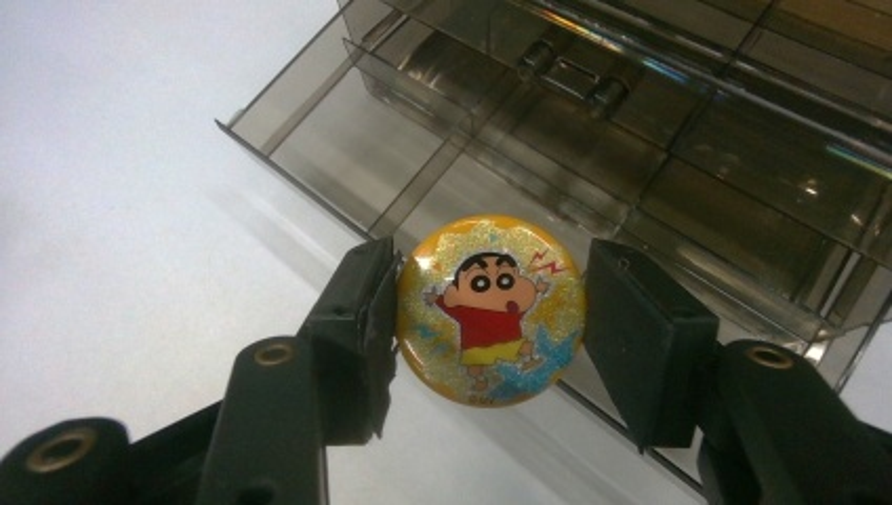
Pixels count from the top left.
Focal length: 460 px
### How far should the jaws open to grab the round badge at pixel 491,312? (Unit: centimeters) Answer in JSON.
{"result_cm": 3.5}

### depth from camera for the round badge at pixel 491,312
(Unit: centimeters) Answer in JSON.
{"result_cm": 8.5}

